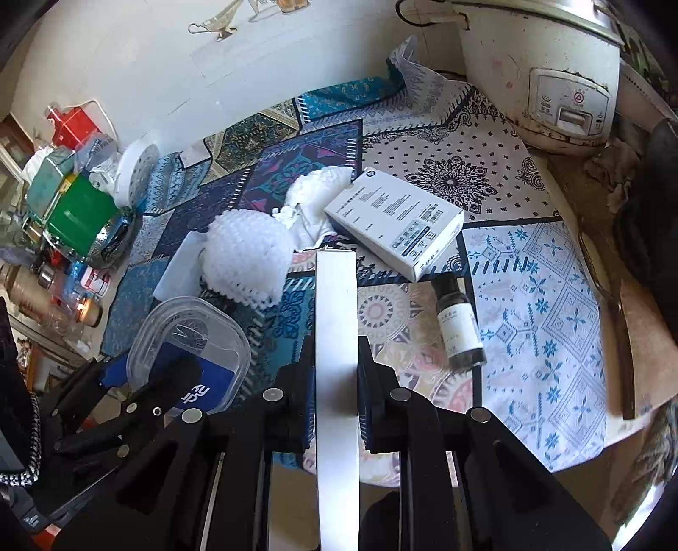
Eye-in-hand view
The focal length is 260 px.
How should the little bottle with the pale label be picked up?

Gently, around its body

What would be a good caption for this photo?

A black gripper reaches over a cluttered table with a colourful patterned cloth.

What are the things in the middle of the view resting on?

A table with a patchwork-patterned cloth

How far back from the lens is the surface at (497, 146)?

Depth: 245 millimetres.

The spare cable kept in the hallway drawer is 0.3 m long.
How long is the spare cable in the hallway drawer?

The spare cable is 0.3 m long.

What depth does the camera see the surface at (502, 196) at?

222 millimetres.

